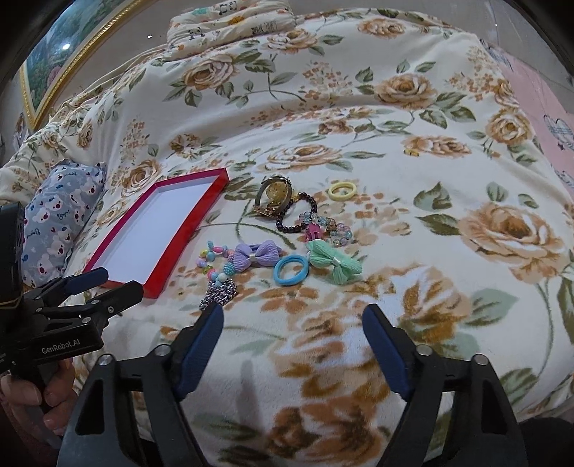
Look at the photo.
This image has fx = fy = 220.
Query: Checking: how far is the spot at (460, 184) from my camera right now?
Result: Approx. 240 millimeters
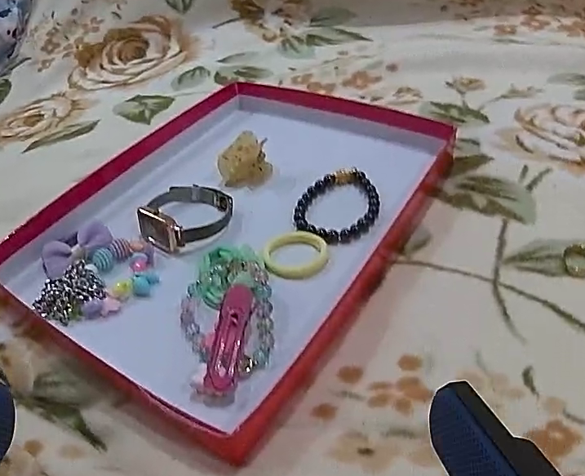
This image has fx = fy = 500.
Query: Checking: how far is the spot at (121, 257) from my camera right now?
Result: Approx. 309 millimeters
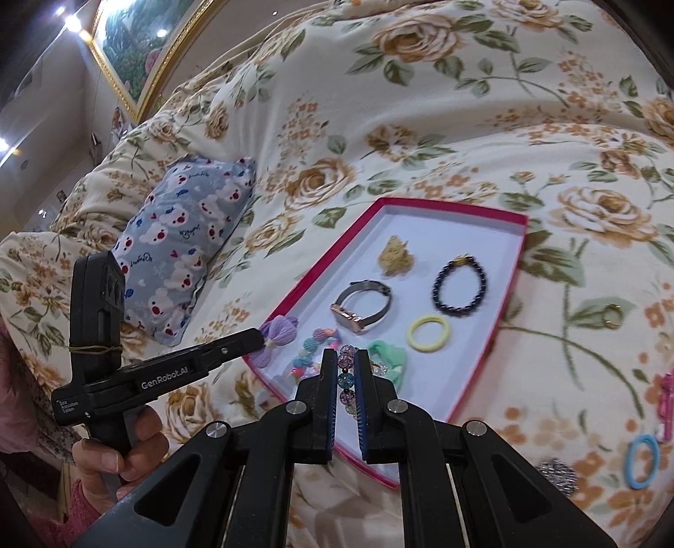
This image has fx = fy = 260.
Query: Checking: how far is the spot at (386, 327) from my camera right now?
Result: Approx. 247 millimeters
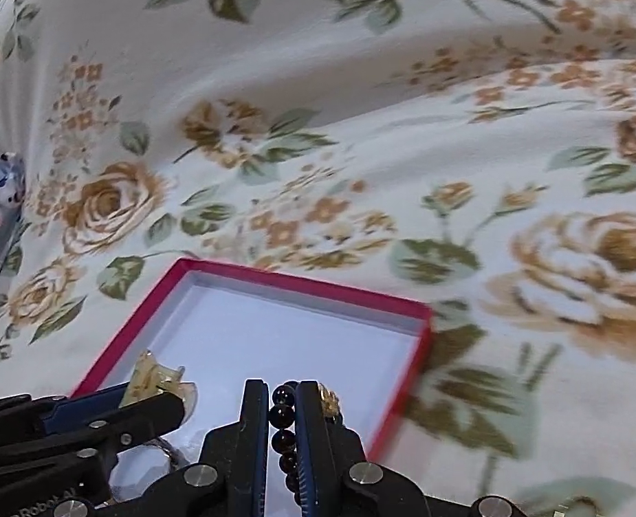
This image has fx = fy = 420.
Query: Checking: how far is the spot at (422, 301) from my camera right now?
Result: Approx. 264 millimeters
